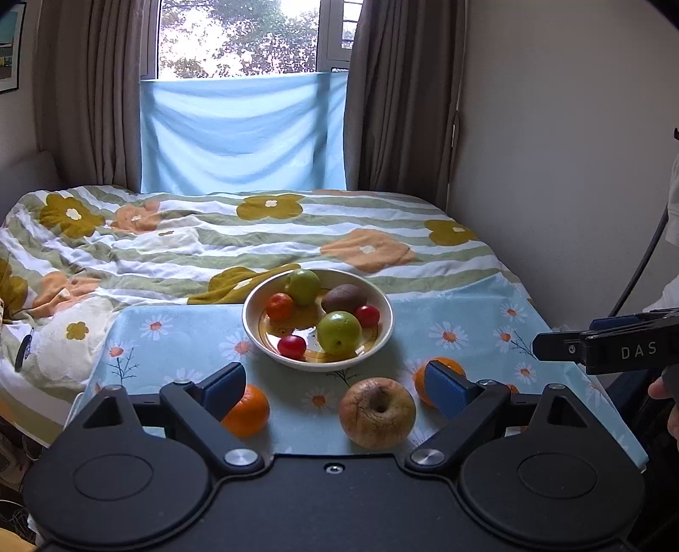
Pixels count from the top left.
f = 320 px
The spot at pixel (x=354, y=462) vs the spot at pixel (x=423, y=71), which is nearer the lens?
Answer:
spot at pixel (x=354, y=462)
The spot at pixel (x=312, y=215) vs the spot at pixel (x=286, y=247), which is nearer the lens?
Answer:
spot at pixel (x=286, y=247)
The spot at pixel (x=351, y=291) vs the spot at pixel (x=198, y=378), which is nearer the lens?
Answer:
spot at pixel (x=198, y=378)
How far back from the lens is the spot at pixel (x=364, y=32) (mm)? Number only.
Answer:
1075
